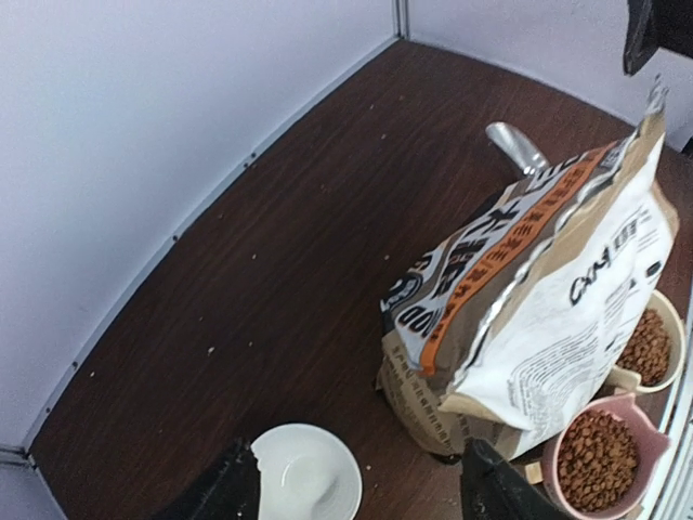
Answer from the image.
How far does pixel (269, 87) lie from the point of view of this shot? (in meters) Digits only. 0.559
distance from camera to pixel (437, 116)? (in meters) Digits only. 0.578
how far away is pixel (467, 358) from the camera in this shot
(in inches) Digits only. 5.6
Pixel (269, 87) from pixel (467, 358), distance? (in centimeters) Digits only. 57.8
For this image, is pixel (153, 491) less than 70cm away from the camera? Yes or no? yes
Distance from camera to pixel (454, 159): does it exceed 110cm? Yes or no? no
